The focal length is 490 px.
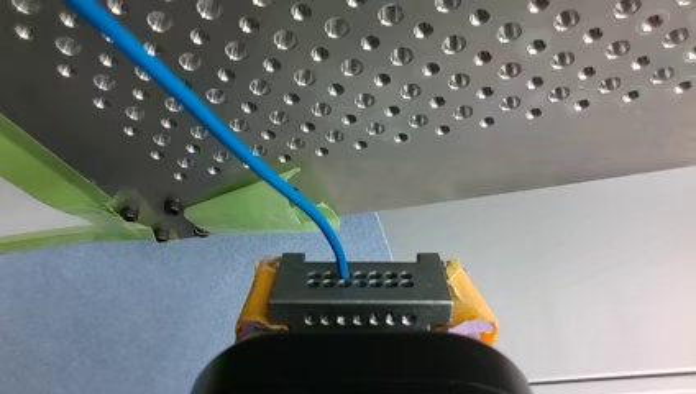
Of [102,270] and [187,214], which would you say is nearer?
[187,214]

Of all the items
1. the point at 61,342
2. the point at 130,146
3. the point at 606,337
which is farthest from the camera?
the point at 606,337

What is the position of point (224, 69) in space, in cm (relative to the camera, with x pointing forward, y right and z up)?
(19.9, -5.1, 5.7)

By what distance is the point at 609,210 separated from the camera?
1.018 feet

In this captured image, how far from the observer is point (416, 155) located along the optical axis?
0.825ft

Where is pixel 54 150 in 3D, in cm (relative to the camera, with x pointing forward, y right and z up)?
(24.7, -14.7, 3.0)

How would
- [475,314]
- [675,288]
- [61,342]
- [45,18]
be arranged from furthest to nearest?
1. [61,342]
2. [675,288]
3. [45,18]
4. [475,314]

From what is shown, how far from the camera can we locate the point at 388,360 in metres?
0.083

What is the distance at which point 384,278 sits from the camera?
115 mm

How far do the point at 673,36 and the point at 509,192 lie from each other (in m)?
0.115

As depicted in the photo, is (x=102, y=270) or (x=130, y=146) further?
(x=102, y=270)

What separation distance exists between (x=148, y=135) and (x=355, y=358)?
191 millimetres

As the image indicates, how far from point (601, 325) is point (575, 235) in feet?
0.768

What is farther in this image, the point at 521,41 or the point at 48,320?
the point at 48,320

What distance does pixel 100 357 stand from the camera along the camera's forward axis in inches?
19.50

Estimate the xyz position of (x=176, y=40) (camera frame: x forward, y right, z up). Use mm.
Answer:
(186, -65, 64)

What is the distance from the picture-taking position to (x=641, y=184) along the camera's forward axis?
0.921 ft

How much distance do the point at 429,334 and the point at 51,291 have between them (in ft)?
1.387

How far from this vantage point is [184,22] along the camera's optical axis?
17.9 cm

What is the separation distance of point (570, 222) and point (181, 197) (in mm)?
246

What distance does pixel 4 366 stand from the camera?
501mm

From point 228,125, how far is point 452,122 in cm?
10.3

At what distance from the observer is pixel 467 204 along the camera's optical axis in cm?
30.8
